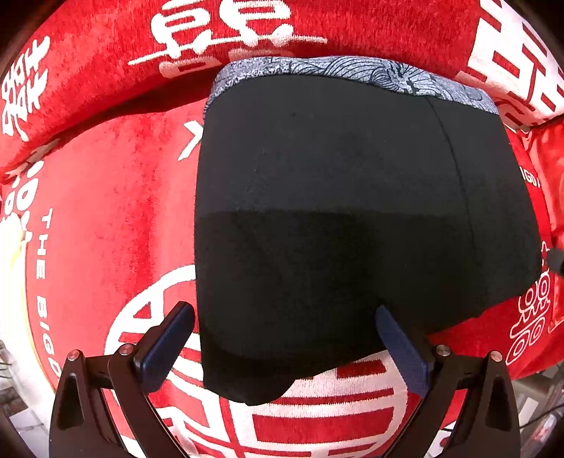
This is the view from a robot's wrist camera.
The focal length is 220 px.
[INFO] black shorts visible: Y
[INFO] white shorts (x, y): no white shorts in this image
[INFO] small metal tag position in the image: not visible
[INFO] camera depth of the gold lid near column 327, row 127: not visible
